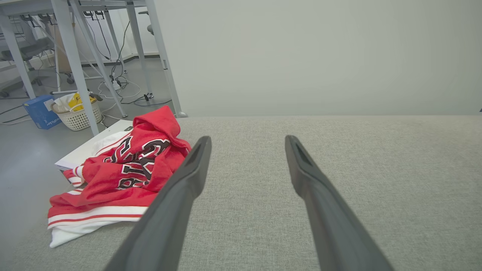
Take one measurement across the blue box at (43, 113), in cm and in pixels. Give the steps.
Actual span ≈ 21.7 cm
Edge pixels: (36, 97), (49, 128)
Span in pixels = √((49 - 36)² + (128 - 97)²) = 34 px
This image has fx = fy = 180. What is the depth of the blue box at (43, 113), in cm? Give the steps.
Distance = focal length × actual span / span in pixels = 180 × 21.7 / 34 = 114.9 cm
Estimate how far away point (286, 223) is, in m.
0.23
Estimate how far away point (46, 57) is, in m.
2.20
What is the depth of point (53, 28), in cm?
172.7
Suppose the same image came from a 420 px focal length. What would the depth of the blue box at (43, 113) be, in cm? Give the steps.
Distance = focal length × actual span / span in pixels = 420 × 21.7 / 34 = 268.1 cm
